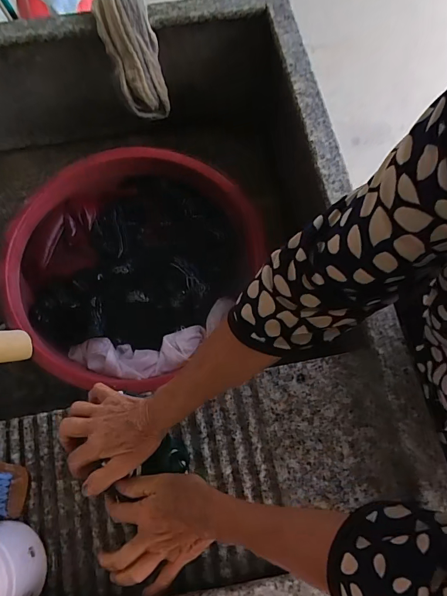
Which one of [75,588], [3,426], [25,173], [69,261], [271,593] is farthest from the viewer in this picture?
[25,173]

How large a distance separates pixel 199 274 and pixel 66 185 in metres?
0.241

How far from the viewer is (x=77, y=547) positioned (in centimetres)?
39.9

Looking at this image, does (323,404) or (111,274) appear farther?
(111,274)

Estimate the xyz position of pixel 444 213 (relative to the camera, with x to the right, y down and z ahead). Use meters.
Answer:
(0.118, -0.044, 0.225)

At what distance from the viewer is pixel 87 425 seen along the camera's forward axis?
0.396 m

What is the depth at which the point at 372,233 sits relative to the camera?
0.850 ft

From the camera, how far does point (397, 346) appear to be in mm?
434

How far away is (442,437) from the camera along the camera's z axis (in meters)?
0.404

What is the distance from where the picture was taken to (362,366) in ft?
1.479

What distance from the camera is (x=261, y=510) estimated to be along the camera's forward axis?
0.326 m

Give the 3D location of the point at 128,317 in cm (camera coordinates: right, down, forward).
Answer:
(-13.7, 3.1, 53.9)

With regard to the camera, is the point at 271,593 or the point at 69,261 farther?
the point at 69,261

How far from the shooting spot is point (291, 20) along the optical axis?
2.007ft

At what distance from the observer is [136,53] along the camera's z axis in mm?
573

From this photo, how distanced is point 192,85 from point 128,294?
0.405m

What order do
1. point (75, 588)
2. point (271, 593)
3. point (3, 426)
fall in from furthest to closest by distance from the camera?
point (3, 426) → point (75, 588) → point (271, 593)

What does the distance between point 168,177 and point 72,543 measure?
1.739 feet

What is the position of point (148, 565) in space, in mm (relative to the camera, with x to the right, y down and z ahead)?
(-74, 263, 346)

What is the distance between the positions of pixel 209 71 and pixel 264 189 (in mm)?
217

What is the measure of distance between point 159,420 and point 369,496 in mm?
238

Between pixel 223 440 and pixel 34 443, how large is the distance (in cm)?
23.5

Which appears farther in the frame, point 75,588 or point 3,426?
point 3,426
